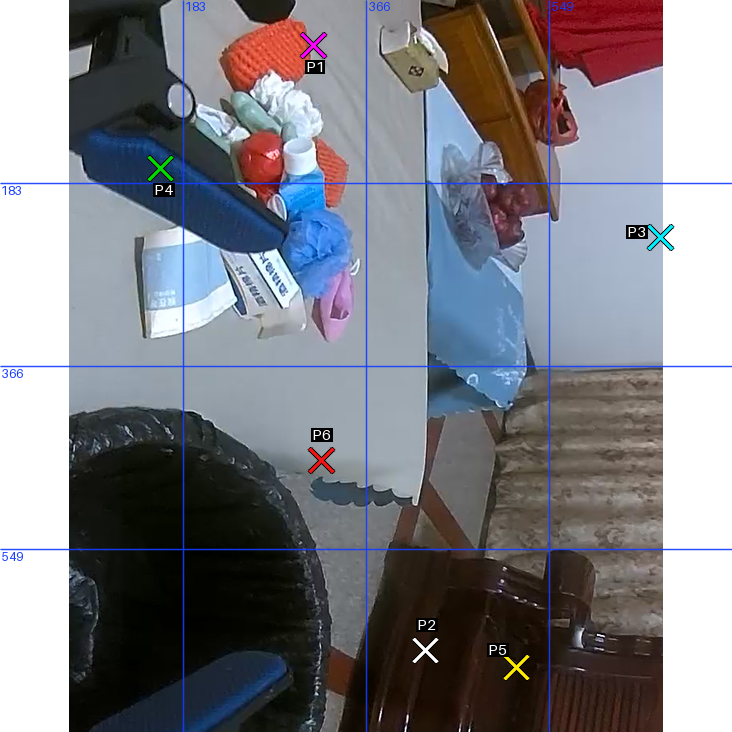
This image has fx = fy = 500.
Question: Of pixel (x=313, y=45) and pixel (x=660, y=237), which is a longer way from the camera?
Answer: Out of pixel (x=313, y=45) and pixel (x=660, y=237), the one further from the camera is pixel (x=660, y=237).

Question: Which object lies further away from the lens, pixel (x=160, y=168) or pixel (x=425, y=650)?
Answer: Of the two, pixel (x=160, y=168) and pixel (x=425, y=650), the farther is pixel (x=425, y=650).

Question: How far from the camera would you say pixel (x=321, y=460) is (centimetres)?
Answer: The distance between the lens and pixel (x=321, y=460) is 50.0 centimeters.

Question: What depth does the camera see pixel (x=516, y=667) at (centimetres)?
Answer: From the viewpoint of this photo, pixel (x=516, y=667) is 144.1 centimeters away.

